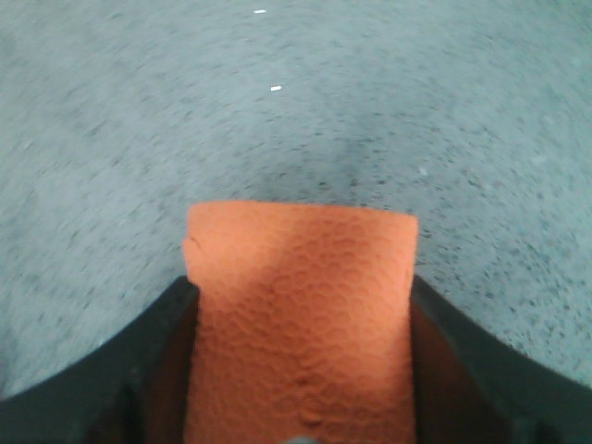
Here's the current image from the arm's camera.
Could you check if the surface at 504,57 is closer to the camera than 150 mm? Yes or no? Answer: No
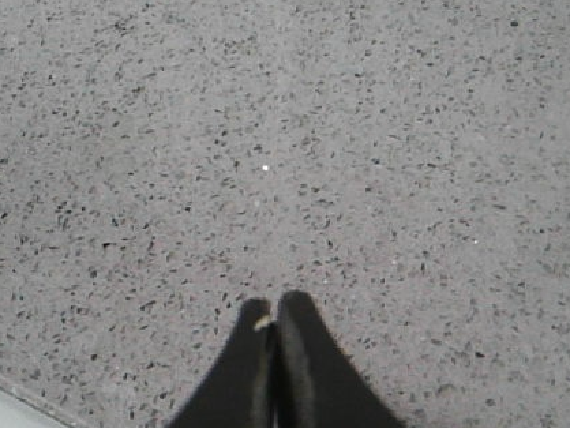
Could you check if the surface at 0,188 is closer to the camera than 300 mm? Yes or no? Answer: Yes
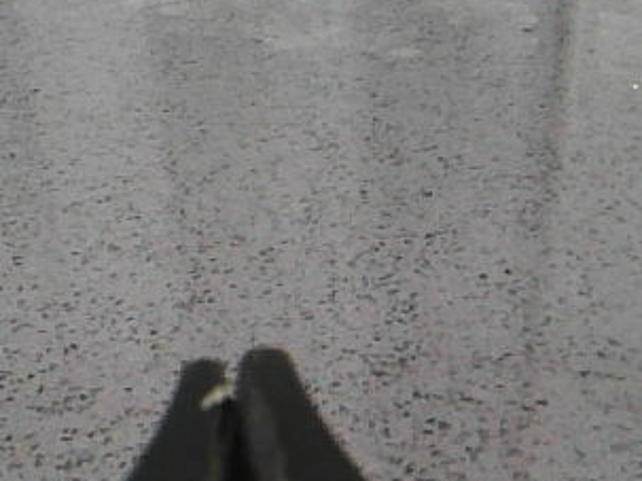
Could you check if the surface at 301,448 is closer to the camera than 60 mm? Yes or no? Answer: No
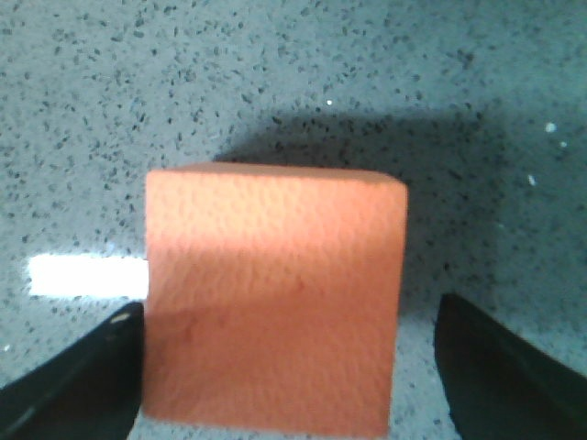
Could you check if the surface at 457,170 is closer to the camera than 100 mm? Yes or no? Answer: No
